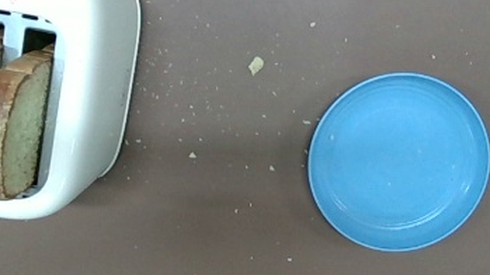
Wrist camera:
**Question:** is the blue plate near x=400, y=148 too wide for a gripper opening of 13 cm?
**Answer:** yes

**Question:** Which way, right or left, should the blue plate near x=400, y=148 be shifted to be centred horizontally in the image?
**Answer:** left

